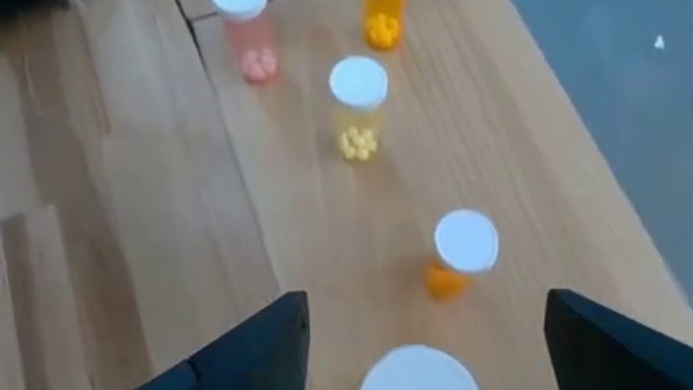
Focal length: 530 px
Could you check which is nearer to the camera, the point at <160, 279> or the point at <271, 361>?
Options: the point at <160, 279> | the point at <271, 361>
the point at <271, 361>
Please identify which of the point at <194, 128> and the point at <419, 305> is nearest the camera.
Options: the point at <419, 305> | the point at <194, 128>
the point at <419, 305>
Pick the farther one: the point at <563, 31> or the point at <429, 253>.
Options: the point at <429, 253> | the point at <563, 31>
the point at <563, 31>
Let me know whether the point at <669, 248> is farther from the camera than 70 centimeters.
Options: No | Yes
Yes
